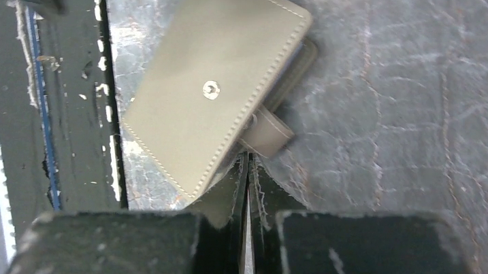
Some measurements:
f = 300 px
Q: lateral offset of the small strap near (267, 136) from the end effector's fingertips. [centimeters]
right: 1.0

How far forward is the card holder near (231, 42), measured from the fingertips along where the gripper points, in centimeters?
3.6

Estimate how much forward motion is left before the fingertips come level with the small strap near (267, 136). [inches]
0.4

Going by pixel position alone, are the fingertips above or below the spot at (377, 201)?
above

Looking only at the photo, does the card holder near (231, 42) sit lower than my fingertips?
no

